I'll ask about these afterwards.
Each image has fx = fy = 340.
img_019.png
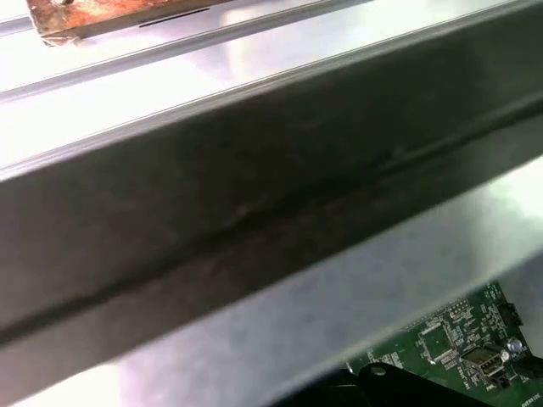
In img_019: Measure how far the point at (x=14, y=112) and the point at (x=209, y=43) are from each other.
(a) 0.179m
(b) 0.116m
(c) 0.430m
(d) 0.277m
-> b
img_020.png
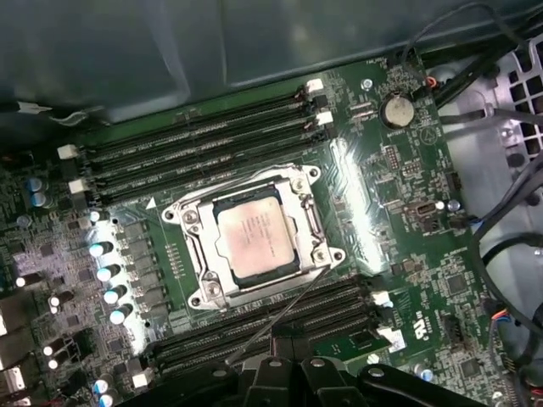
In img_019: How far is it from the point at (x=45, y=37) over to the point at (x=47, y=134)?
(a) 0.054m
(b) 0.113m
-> a
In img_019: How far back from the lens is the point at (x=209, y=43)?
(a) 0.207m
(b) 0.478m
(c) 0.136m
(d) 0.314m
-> a
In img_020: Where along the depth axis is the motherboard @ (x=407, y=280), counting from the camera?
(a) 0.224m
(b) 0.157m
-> a
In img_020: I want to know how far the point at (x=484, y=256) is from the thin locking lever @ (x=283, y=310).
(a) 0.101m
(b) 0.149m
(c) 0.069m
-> b
